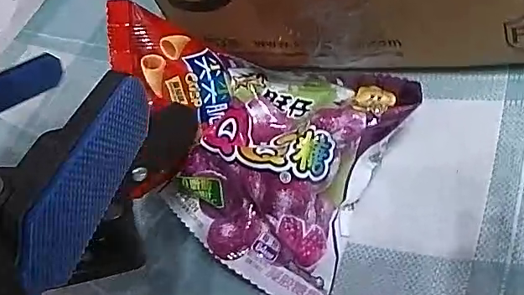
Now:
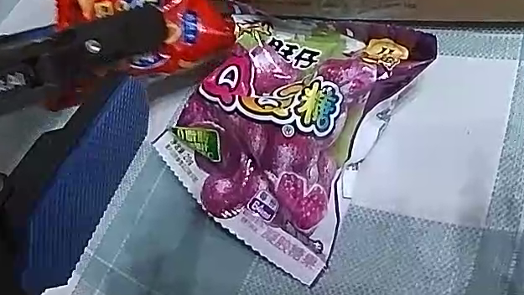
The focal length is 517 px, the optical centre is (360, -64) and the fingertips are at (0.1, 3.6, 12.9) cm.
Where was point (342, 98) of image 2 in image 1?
[335, 144]
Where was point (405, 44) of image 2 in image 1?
[392, 91]
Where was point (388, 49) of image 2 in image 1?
[376, 96]
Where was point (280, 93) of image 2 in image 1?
[276, 142]
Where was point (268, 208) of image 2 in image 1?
[271, 249]
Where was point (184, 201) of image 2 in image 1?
[191, 246]
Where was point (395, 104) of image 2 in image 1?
[385, 147]
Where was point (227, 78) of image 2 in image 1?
[226, 130]
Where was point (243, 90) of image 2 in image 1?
[241, 140]
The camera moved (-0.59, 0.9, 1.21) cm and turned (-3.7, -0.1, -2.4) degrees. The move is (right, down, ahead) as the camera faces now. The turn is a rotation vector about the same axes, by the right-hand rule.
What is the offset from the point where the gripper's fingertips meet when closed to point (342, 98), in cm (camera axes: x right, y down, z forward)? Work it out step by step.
Same point in image 1: (335, 144)
Lens distortion: too large to triangulate
Depth by eye ≈ 18.7 cm
Right of the camera ≈ -0.7 cm
Down from the camera ≈ 6.1 cm
Offset = (right, down, depth) - fingertips = (-0.7, 6.1, 18.7) - (0.1, 3.6, 12.9) = (-0.8, 2.5, 5.8) cm
Would the fingertips close on that exact spot? no
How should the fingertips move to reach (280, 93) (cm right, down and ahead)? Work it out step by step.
Same point in image 1: (276, 142)
Lens distortion: too large to triangulate
Depth by eye ≈ 18.6 cm
Right of the camera ≈ -3.0 cm
Down from the camera ≈ 5.9 cm
Offset = (right, down, depth) - fingertips = (-3.0, 5.9, 18.6) - (0.1, 3.6, 12.9) = (-3.1, 2.3, 5.7) cm
Would the fingertips close on that exact spot? no
